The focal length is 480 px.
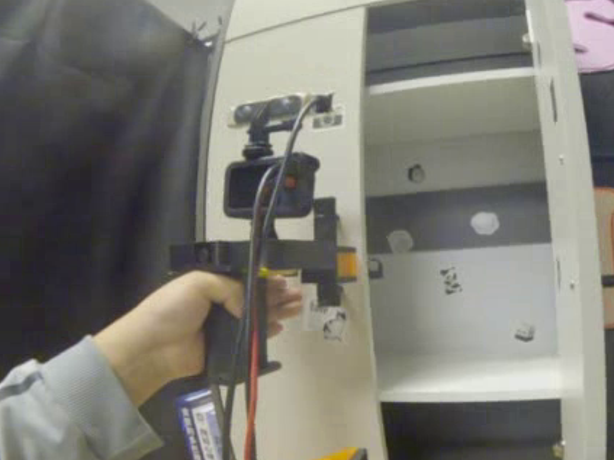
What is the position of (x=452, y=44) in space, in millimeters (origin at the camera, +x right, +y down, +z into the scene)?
(230, -381, 750)

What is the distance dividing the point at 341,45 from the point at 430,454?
81.2 centimetres

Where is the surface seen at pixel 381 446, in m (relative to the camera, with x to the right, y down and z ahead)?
(0.079, 0.326, 0.564)

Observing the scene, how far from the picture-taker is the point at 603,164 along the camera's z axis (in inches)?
30.80

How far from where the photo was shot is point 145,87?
4.400 feet

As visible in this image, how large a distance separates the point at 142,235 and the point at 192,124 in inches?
15.64

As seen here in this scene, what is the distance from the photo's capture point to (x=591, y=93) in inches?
31.35

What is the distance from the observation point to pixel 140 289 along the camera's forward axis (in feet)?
4.211

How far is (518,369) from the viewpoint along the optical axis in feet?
1.964

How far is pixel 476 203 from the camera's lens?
81.9 centimetres

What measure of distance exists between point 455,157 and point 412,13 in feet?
1.074

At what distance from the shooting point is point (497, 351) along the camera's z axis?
2.554 feet

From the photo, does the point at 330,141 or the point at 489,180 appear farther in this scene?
the point at 489,180

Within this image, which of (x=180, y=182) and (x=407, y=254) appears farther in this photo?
(x=180, y=182)

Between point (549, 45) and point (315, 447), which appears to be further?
point (315, 447)

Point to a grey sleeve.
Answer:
[7, 453]

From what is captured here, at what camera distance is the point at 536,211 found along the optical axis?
2.499ft

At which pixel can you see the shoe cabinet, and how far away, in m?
(427, 235), 0.864 m

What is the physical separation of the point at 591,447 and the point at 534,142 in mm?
676
